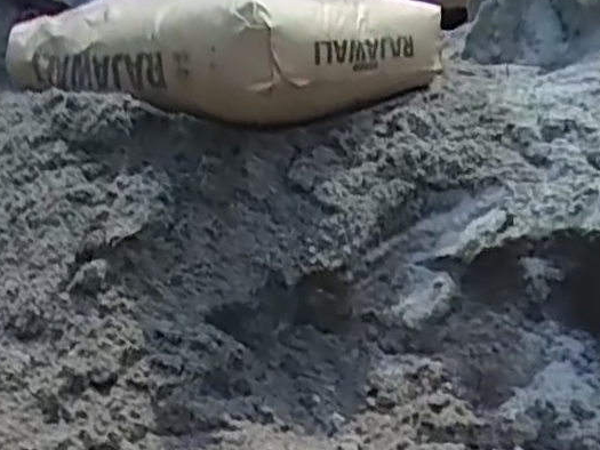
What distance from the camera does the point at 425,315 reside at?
96.7cm

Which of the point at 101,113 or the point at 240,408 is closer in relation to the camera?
the point at 240,408

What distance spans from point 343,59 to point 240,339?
0.372 m

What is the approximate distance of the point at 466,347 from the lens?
3.065ft

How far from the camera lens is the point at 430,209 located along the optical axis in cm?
100.5

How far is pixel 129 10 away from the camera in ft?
3.863

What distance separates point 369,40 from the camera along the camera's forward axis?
1.058 m

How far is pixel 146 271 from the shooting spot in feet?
3.149

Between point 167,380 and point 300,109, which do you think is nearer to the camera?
point 167,380

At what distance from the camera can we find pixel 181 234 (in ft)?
3.213

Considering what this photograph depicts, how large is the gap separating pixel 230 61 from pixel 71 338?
14.88 inches

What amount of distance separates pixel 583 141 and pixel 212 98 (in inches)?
19.19

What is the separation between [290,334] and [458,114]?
0.381m

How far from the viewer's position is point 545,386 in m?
0.899

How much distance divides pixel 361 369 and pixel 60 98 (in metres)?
0.550

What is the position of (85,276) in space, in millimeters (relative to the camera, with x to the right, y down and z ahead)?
(-251, 61, 934)

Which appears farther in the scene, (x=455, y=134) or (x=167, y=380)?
(x=455, y=134)

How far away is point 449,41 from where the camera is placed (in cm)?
166.4

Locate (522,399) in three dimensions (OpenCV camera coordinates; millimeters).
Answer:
(250, 195, 895)

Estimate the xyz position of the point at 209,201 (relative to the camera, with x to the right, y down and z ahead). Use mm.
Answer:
(-113, -29, 1003)

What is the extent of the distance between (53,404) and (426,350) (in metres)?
0.428
